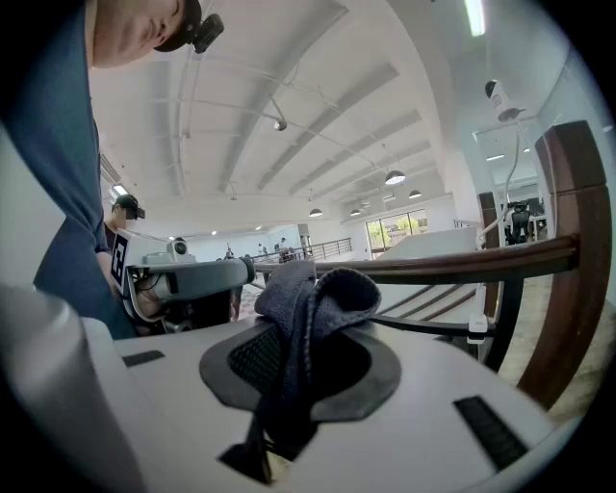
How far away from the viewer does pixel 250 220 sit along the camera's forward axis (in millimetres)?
5389

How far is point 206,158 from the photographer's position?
303.0 cm

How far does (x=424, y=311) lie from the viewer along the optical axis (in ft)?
4.787

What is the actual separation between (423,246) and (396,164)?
14.776 feet

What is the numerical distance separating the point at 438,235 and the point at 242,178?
17.779 feet

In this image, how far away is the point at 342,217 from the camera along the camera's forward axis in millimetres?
7399

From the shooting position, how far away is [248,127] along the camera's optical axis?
2447mm

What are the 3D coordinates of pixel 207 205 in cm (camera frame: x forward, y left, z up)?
(455.3, 355.7, 135.9)

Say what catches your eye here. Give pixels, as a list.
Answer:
- dark blue-grey cloth [308,299]
- handrail [463,264]

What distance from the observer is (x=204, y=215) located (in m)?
4.526

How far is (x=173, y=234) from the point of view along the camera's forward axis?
399.7cm

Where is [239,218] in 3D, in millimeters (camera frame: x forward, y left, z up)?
(5168, 2545, 958)

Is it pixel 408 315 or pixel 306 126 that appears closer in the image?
pixel 408 315

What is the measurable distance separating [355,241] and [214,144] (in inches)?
281.35

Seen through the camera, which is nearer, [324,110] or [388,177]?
[324,110]

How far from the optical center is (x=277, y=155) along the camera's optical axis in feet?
12.820

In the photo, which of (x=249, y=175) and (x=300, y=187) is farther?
(x=300, y=187)

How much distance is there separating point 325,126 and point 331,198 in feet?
13.649
